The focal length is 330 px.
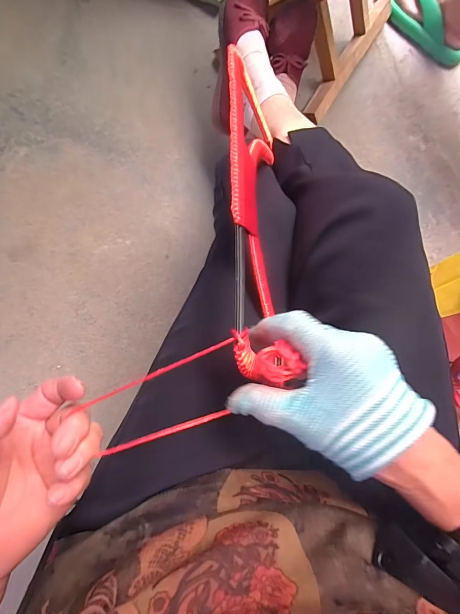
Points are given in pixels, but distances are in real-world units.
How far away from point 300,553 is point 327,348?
0.431 feet

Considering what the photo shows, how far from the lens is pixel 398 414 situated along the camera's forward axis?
207 millimetres

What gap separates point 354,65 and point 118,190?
578 millimetres

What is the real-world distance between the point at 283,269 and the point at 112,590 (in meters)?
0.282

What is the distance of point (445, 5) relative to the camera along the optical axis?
75.5cm

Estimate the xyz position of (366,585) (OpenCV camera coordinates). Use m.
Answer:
(0.079, 0.162, 0.185)

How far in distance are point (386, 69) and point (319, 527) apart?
0.958 metres

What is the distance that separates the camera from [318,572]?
0.194 m

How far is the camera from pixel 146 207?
0.705 metres

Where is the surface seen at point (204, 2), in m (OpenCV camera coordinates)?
(-0.053, -0.648, 0.747)

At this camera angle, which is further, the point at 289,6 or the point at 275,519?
the point at 289,6

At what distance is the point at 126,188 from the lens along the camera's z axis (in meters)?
0.704

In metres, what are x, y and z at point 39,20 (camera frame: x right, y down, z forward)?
(-0.388, -0.581, 0.717)

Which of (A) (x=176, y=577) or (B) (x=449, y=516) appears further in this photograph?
(B) (x=449, y=516)

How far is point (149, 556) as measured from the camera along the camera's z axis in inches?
8.30

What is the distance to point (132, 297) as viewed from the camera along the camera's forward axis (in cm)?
68.3

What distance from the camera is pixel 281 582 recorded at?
0.619 ft

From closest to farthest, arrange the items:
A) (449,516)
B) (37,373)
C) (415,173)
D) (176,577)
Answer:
(176,577) < (449,516) < (37,373) < (415,173)

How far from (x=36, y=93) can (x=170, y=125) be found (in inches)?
10.42

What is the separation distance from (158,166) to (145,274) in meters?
0.229

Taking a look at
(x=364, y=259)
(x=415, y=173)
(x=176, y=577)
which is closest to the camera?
(x=176, y=577)

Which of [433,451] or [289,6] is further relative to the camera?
[289,6]

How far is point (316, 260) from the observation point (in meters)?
0.308
